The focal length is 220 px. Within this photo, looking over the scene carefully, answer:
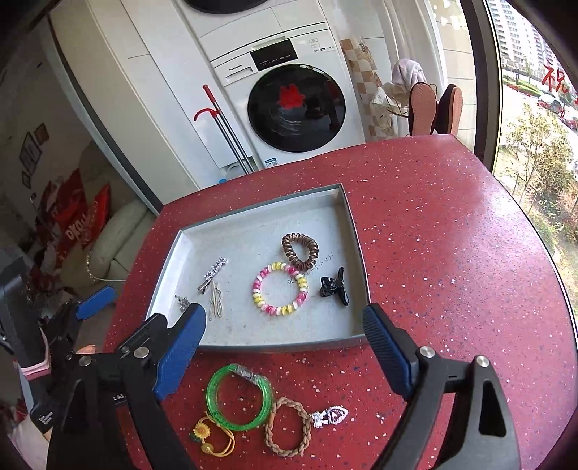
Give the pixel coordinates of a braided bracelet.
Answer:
[287, 428]

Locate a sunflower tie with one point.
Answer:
(210,438)

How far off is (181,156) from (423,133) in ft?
3.362

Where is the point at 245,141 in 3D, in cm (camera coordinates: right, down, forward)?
(-20.6, -57.8, 111.3)

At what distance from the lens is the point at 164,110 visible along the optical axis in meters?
0.795

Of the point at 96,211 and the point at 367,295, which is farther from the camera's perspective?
the point at 96,211

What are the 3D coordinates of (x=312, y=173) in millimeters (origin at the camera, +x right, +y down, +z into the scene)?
(55, -137, 396)

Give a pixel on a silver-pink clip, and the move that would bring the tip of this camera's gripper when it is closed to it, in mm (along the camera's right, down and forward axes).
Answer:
[332,416], offset (42, 111, 19)

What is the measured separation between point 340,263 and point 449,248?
13.8 cm

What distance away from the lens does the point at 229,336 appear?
0.241m

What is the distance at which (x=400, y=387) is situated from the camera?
61 mm

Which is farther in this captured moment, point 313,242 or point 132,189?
point 132,189

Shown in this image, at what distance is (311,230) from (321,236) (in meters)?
0.018

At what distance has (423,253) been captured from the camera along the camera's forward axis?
22.0cm

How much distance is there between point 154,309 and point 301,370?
0.742 ft

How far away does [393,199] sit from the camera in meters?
0.286

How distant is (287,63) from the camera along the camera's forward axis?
0.764 m

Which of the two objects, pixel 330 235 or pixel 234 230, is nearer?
pixel 330 235

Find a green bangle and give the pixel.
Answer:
(238,398)

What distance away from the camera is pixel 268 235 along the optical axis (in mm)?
323

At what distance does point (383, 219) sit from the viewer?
0.272m
